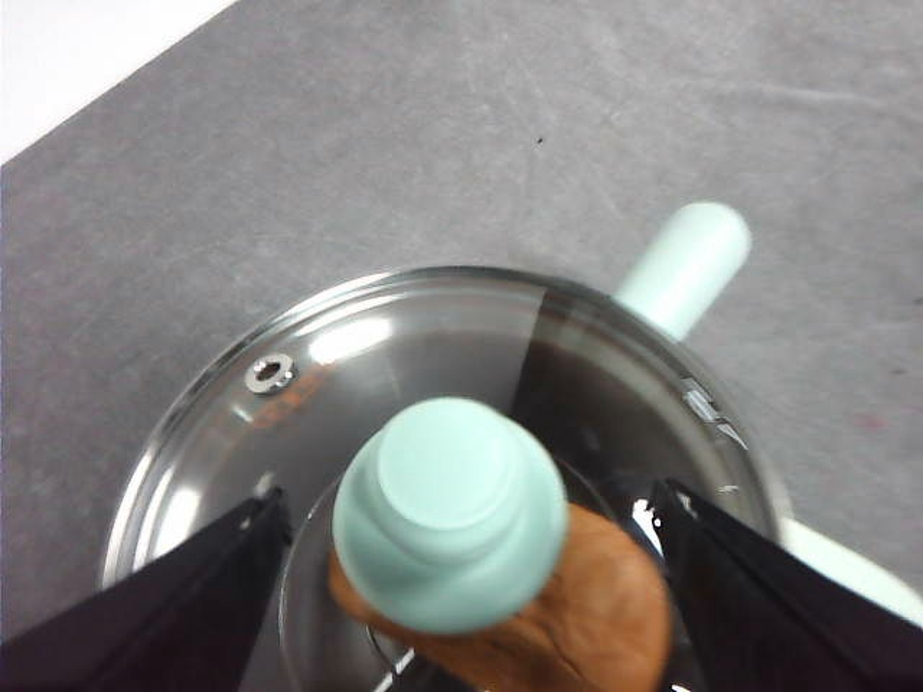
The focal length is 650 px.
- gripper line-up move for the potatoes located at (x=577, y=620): 0.022m to the right, 0.036m down
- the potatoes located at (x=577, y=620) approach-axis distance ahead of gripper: 0.009m
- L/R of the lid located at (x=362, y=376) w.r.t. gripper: left
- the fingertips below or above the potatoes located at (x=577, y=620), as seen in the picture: above
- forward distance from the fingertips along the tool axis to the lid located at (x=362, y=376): 0.067m
